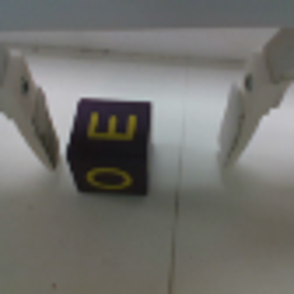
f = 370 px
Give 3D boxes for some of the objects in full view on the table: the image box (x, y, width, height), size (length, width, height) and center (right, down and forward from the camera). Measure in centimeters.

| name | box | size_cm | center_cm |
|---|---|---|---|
| dark purple letter cube | [66, 98, 84, 98] | [3.6, 3.5, 3.5] | [-1.6, 0.1, 18.0] |

